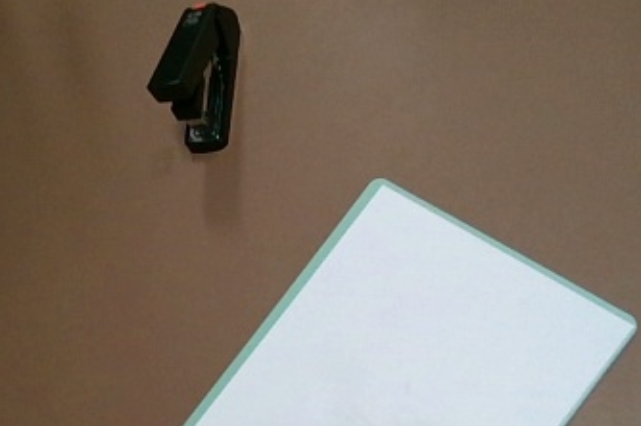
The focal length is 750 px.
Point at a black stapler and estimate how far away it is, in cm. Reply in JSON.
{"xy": [196, 68], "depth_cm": 61.3}
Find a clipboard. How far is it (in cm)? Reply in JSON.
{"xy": [423, 361], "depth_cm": 52.9}
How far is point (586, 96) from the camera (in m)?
0.548
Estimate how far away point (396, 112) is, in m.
0.603
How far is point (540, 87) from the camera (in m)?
0.564
